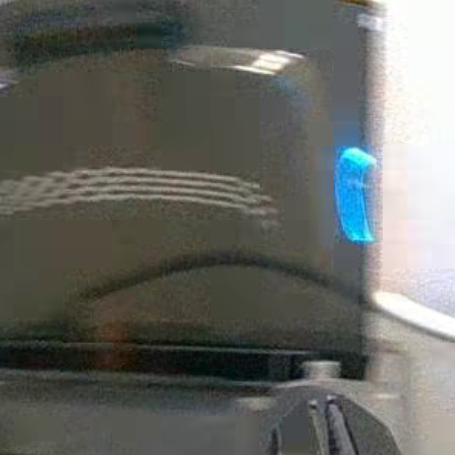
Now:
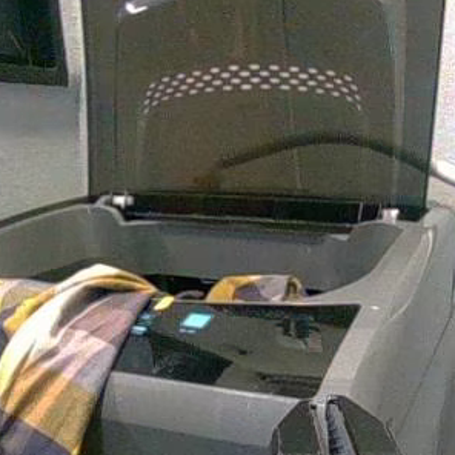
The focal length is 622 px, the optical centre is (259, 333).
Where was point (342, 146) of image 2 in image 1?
[251, 276]
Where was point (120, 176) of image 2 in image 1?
out of view
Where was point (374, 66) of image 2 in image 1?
[289, 171]
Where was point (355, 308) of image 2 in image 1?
out of view
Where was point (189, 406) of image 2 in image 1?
out of view
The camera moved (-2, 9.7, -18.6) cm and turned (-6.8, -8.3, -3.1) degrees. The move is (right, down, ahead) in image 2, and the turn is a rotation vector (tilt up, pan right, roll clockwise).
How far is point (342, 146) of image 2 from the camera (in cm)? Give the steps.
In image 1: (251, 276)
Lens distortion: small
With the camera's turn undone = (251, 276) rotated by (6.8, 8.3, 3.1) degrees = (348, 202)
Shift in y = 202 - 146 = 56 px
Pixels from centre = 202 - 333 = -131 px
Depth = (focal length * move down - pixels from centre * move ahead) / shift = (622 * 9.7 - (-131) * (-18.6)) / 56 = (6033.4 - 2436.6) / 56 = 3596.8 / 56 = 64.2 cm
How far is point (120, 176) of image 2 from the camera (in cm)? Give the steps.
In image 1: out of view, so can't triangulate
Depth ~ 75.9 cm
